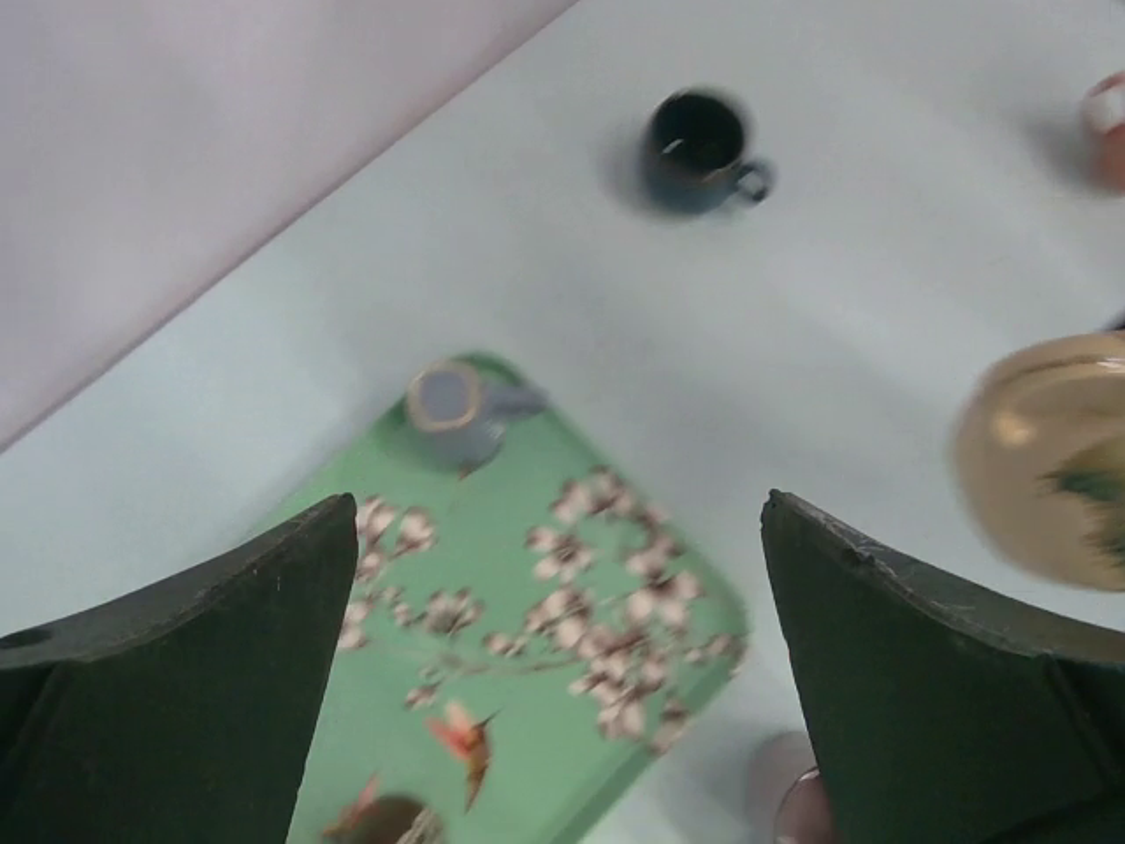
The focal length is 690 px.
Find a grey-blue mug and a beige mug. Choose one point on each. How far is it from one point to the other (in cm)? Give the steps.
Grey-blue mug: at (700, 176), depth ≈ 50.2 cm
Beige mug: at (1041, 431), depth ≈ 24.4 cm
Offset in the image plane ≈ 19.9 cm
Depth offset = 50.2 − 24.4 = 25.8 cm
Straight-line distance = √(offset in the image plane² + depth offset²) = √(19.9² + 25.8²) = 32.6 cm
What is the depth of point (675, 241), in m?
0.557
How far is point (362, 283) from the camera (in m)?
0.547
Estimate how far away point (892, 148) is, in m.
0.578
